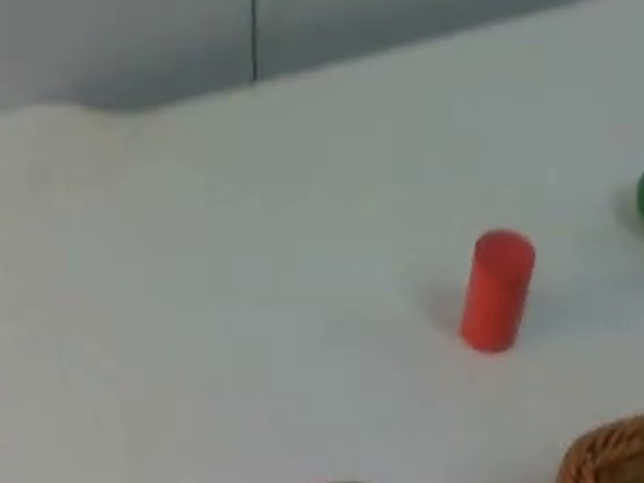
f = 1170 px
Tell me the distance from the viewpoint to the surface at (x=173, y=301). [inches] 23.7
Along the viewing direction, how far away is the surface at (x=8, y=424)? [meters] 0.549
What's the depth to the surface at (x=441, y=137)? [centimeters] 70.2
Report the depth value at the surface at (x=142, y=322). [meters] 0.593
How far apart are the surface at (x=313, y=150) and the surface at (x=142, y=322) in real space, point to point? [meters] 0.158
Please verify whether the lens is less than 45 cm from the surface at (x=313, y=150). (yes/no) No.
